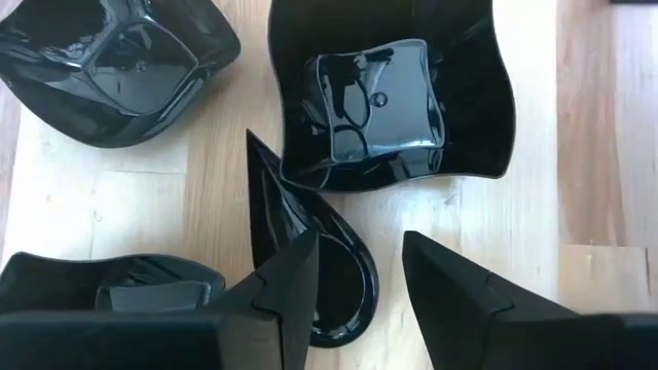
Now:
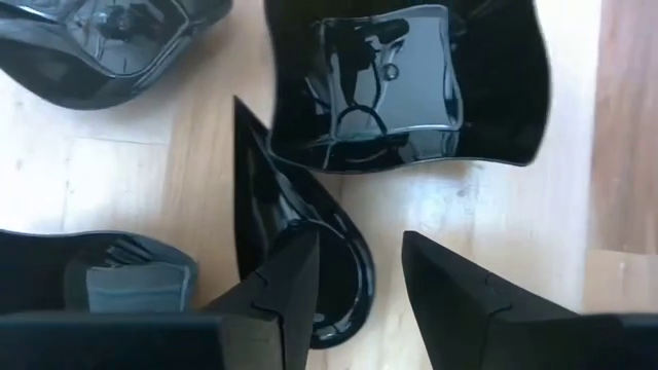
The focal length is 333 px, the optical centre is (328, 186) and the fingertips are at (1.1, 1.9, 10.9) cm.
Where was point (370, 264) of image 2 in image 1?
[373, 270]
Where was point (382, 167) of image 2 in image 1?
[378, 185]
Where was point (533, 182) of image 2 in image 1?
[508, 188]
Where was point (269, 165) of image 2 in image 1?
[282, 189]
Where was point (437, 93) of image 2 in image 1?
[422, 116]
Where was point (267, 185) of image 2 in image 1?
[280, 205]
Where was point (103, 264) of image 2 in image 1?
[126, 284]
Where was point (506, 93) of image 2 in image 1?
[480, 117]
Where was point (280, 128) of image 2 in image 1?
[287, 155]
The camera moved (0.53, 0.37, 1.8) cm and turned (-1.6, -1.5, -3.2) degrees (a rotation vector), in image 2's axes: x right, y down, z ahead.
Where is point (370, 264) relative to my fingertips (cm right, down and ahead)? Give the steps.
Same point in image 1: (373, 270)
Lens distortion: small
With the camera's turn undone = (373, 270) rotated by (1.6, 1.5, 3.2) degrees = (377, 263)
Parallax in x = 377 - 370 = 7 px, too small to triangulate
Depth ~ 13.0 cm
Right of the camera = (x - centre x) * depth / focal length = (370 - 328) * 13.0 / 333 = 1.6 cm
Down from the camera = (y - centre y) * depth / focal length = (264 - 186) * 13.0 / 333 = 3.0 cm
From the fingertips = (right, down, depth) - fingertips = (1.6, 3.0, 13.0) - (1.1, 1.9, 10.9) = (0.5, 1.1, 2.1) cm
Between the fingers? no
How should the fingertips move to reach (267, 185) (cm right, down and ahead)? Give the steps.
Same point in image 1: (280, 205)
Lens distortion: small
With the camera's turn undone = (280, 205) rotated by (1.6, 1.5, 3.2) degrees = (288, 193)
Parallax in x = 288 - 267 = 21 px
Pixels from centre = 288 - 328 = -40 px
Depth = (focal length * move right - pixels from centre * move ahead) / parallax = (333 * 0.53 - (-40) * 1.8) / 21 = (176.49 - (-72)) / 21 = 248.49 / 21 = 11.8 cm
Right of the camera = (x - centre x) * depth / focal length = (267 - 328) * 11.8 / 333 = -2.2 cm
Down from the camera = (y - centre y) * depth / focal length = (185 - 186) * 11.8 / 333 = 0.0 cm
From the fingertips = (right, down, depth) - fingertips = (-2.2, 0.0, 11.8) - (1.1, 1.9, 10.9) = (-3.3, -1.9, 0.9) cm
Between the fingers? maybe
